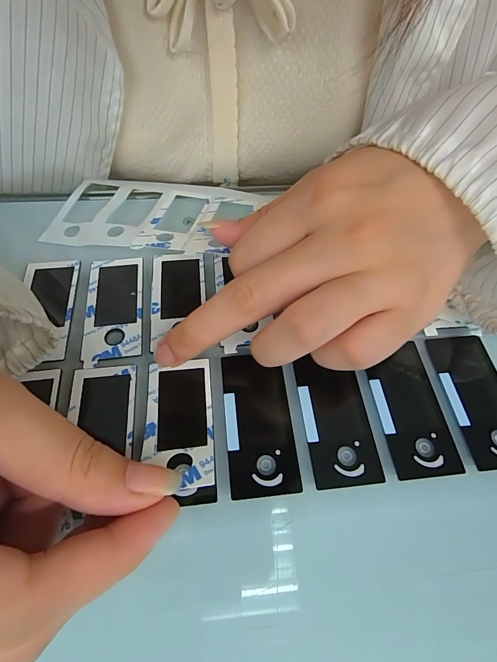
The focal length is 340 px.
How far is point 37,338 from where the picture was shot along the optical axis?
154mm

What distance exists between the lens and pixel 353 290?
0.380 ft

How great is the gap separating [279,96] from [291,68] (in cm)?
1.5

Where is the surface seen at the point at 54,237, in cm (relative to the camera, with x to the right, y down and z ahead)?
(-11.0, -5.3, 19.3)

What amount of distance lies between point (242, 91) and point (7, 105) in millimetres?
134

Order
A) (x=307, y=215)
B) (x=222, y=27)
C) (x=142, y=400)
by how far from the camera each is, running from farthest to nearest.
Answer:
(x=222, y=27) → (x=142, y=400) → (x=307, y=215)

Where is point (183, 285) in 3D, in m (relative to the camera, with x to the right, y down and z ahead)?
(-0.034, -0.024, 0.179)

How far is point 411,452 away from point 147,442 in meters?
0.106

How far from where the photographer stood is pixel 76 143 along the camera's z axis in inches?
8.23

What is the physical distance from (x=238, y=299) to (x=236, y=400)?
0.156 ft

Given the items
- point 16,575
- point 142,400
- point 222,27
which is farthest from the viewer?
point 222,27

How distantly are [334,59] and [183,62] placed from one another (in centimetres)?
8.3

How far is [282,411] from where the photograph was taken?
14.5cm

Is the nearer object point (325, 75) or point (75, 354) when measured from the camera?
point (75, 354)

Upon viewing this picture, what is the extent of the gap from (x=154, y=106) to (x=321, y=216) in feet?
0.473

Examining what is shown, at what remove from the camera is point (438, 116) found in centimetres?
12.8

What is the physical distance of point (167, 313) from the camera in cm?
16.9

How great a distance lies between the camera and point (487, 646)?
2.719 ft

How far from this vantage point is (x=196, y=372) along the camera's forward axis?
0.509ft

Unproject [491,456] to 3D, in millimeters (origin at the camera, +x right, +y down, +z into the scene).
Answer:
(99, 51, 138)

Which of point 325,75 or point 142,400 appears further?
point 325,75

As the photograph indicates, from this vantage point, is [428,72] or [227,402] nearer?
[227,402]

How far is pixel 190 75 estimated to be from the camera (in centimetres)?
19.6
